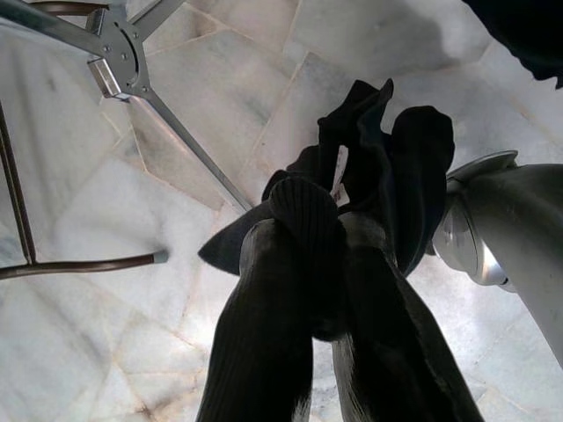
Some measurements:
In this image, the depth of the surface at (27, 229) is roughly 686 millimetres.
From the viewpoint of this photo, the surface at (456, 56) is 568 millimetres away.
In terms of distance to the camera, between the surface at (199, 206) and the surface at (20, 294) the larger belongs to the surface at (20, 294).
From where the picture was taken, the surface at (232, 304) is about 66 millimetres away.
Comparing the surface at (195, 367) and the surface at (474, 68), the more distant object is the surface at (195, 367).
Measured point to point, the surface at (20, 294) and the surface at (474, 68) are 1088 millimetres apart.
